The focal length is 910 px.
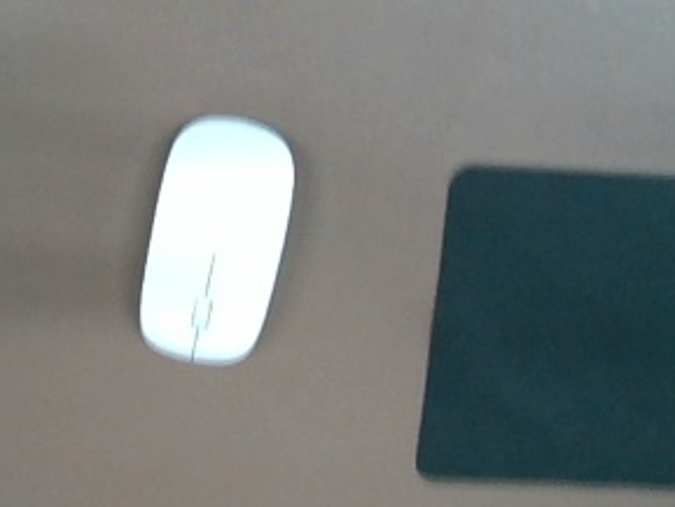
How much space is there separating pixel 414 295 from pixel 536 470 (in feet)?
0.378

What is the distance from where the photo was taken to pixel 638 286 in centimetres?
44.8

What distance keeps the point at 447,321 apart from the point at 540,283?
4.7 centimetres

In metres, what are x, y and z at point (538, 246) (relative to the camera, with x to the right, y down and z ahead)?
(0.093, -0.004, 0.437)

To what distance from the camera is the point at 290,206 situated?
0.419m

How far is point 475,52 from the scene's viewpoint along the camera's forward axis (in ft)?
1.340

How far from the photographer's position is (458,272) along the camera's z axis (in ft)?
1.432

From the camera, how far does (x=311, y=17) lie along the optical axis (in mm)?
395

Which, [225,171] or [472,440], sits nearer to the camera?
[225,171]

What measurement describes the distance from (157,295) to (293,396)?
0.286 ft

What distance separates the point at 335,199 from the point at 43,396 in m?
0.170

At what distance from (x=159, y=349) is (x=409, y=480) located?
0.471 ft

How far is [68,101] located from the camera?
39.2 cm

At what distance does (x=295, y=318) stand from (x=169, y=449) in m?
0.092

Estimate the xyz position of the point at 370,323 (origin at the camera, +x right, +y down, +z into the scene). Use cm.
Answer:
(1.5, 3.3, 44.0)

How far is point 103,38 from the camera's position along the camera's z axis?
387 millimetres

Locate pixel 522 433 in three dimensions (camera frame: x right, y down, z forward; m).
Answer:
(0.091, 0.090, 0.464)

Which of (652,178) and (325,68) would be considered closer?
(325,68)

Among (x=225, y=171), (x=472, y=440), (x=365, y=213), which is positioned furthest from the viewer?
(x=472, y=440)

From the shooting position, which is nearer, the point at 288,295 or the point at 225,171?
the point at 225,171

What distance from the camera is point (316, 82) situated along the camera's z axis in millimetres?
404

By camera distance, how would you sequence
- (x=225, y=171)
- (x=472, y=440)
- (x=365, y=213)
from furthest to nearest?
(x=472, y=440) → (x=365, y=213) → (x=225, y=171)

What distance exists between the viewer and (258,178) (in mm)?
400
